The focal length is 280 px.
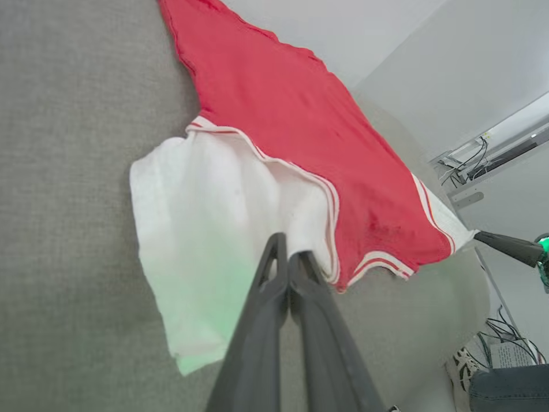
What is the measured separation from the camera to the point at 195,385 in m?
0.17

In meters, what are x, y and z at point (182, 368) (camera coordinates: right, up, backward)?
(-0.053, -0.093, -0.166)

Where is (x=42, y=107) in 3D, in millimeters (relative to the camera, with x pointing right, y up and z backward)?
(-144, 61, -176)

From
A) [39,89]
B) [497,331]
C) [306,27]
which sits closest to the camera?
[39,89]

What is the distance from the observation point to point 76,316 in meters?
0.15

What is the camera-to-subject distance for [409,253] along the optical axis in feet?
1.10

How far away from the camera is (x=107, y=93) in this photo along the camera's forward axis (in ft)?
0.67

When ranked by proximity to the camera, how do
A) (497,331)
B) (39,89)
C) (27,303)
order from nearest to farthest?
(27,303) → (39,89) → (497,331)

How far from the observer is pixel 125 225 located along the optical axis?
17.5cm

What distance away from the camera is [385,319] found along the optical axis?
28.9 cm

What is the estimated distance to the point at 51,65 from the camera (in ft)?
0.63

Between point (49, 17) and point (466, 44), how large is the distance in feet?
3.02

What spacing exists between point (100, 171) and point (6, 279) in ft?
0.24

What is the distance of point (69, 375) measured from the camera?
0.14m

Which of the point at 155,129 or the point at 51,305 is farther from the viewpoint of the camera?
the point at 155,129

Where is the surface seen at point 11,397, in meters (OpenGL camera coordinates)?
(-0.118, -0.086, -0.127)

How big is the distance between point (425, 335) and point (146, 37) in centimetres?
42.7

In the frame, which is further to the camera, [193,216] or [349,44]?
[349,44]

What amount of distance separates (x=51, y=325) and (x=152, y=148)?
0.393ft

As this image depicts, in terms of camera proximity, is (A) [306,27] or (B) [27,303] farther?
(A) [306,27]

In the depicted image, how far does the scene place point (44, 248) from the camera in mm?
150

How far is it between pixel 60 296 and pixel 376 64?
79.1cm

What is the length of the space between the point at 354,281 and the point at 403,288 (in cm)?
9.5
